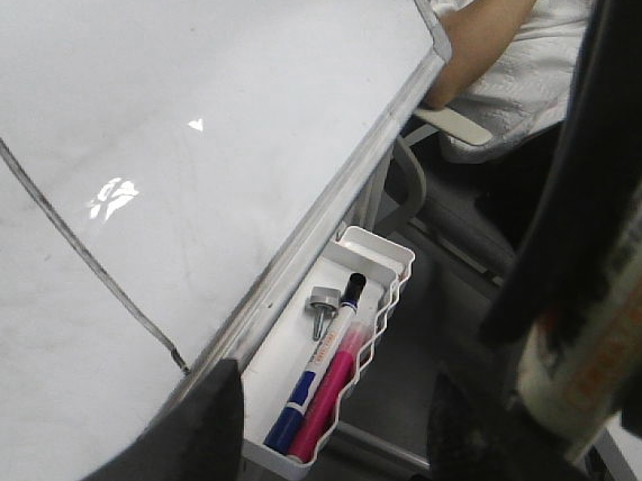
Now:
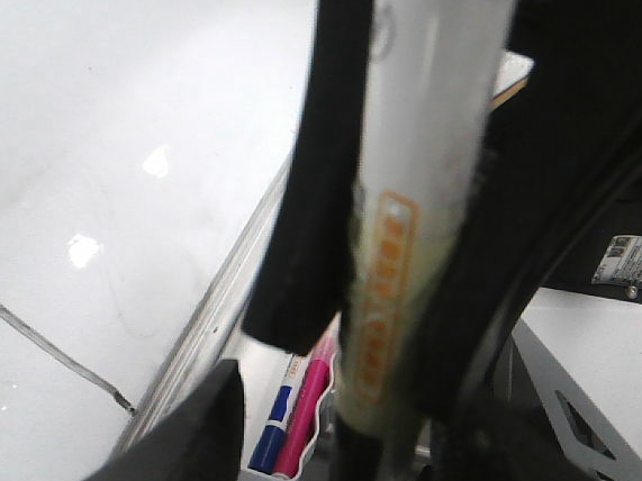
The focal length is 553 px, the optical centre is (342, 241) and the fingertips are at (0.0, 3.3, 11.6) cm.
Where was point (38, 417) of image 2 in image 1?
[102, 361]
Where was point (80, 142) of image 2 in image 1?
[174, 101]
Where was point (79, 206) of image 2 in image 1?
[164, 163]
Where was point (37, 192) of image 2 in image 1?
[129, 142]
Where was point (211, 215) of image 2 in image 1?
[280, 193]
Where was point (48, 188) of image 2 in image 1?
[141, 140]
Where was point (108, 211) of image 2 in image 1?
[190, 173]
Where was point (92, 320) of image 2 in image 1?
[162, 276]
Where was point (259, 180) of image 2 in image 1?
[326, 167]
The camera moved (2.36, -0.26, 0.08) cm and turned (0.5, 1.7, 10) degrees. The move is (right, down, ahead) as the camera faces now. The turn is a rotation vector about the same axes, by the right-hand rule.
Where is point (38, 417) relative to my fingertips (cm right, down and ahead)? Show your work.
In image 1: (102, 361)
Lens distortion: small
Without the rotation = (102, 361) rotated by (-0.5, -1.7, -10) degrees = (107, 410)
Disparity in x = 107 − 38 = 69 px
Pixels from centre = 107 − 342 = -235 px
Depth = (focal length × move right − pixels from centre × move ahead) / disparity = (553 × 2.36 − (-235) × 0.08) / 69 = (1305.08 − (-18.8)) / 69 = 1323.88 / 69 = 19.2 cm
Right of the camera = (x − centre x) × depth / focal length = (38 − 342) × 19.2 / 553 = -10.6 cm
Down from the camera = (y − centre y) × depth / focal length = (417 − 241) × 19.2 / 553 = 6.1 cm
From the fingertips = (right, down, depth) − fingertips = (-10.6, 6.1, 19.2) − (0.0, 3.3, 11.6) = (-10.6, 2.8, 7.6) cm
Would the fingertips close on that exact spot? no
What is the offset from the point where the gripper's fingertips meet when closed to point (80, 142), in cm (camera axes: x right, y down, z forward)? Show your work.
In image 1: (174, 101)
Lens distortion: small
Without the rotation = (174, 101) rotated by (-0.5, -1.7, -10) degrees = (135, 138)
Disparity in x = 135 − 80 = 55 px
Pixels from centre = 135 − 342 = -207 px
Depth = (focal length × move right − pixels from centre × move ahead) / disparity = (553 × 2.36 − (-207) × 0.08) / 55 = (1305.08 − (-16.56)) / 55 = 1321.64 / 55 = 24.0 cm
Right of the camera = (x − centre x) × depth / focal length = (80 − 342) × 24.0 / 553 = -11.4 cm
Down from the camera = (y − centre y) × depth / focal length = (142 − 241) × 24.0 / 553 = -4.3 cm
From the fingertips = (right, down, depth) − fingertips = (-11.4, -4.3, 24.0) − (0.0, 3.3, 11.6) = (-11.4, -7.6, 12.4) cm
Would the fingertips close on that exact spot? no
